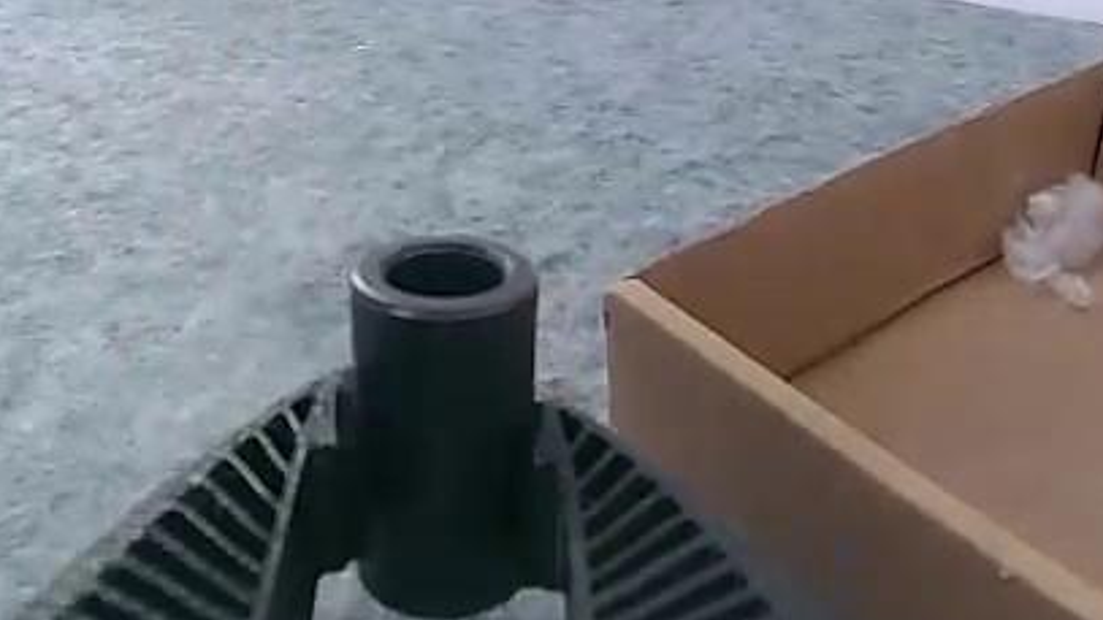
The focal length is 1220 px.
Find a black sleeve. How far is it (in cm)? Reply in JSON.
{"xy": [443, 331], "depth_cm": 10.7}
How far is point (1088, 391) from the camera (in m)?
0.224
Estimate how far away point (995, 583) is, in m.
0.137
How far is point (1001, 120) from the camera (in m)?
0.251
